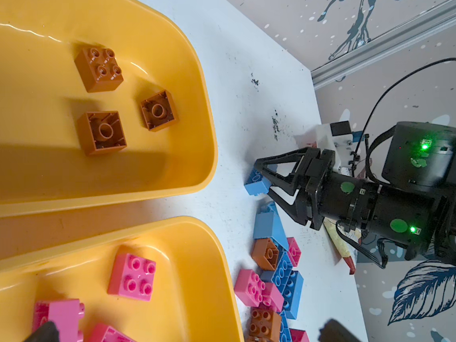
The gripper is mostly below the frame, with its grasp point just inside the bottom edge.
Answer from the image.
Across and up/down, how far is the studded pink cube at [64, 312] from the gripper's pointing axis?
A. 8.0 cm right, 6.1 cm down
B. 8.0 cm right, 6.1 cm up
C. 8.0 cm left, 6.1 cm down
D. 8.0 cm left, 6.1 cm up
C

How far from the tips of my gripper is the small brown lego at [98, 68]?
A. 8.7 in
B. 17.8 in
A

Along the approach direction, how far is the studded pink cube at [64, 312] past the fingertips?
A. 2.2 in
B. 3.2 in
A

